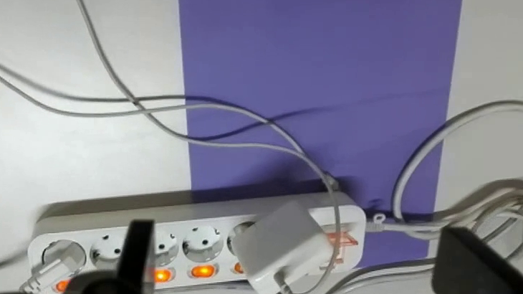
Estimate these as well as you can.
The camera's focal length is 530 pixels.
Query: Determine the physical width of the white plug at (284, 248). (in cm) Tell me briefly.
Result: About 7.1 cm, judging by the image.
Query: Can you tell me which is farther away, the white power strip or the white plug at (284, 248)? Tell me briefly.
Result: That would be the white power strip.
